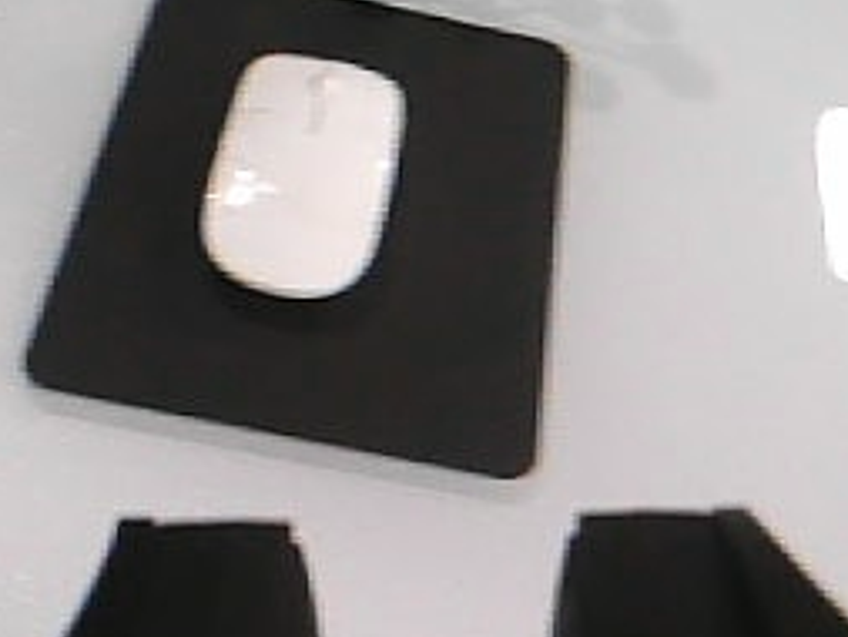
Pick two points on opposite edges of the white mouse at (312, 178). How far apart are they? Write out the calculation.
Actual size ~ 5.9 cm
Endpoints: (217, 155), (389, 198)
Size in the image = sqrt((389 - 217)**2 + (198 - 155)**2) = 177 px
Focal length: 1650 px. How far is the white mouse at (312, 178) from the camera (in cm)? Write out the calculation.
Depth = focal length * actual size / size in the image = 1650 * 5.9 / 177 = 55.0 cm
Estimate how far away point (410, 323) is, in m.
0.544
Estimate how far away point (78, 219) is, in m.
0.545
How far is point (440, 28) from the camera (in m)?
0.647
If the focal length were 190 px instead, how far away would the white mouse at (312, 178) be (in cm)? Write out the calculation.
Depth = focal length * actual size / size in the image = 190 * 5.9 / 177 = 6.3 cm
